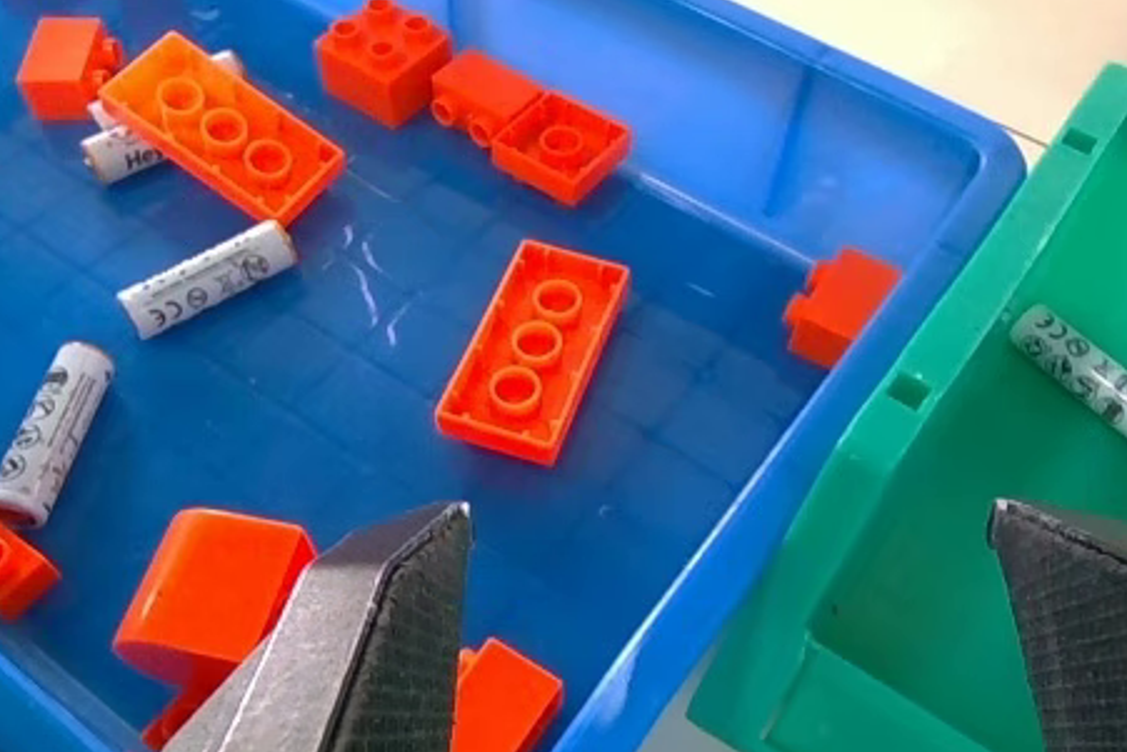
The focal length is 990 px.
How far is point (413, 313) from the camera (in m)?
0.26
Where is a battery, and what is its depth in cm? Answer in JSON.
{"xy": [43, 448], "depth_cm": 22.0}
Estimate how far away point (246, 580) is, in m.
0.19
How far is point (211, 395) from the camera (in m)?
0.24
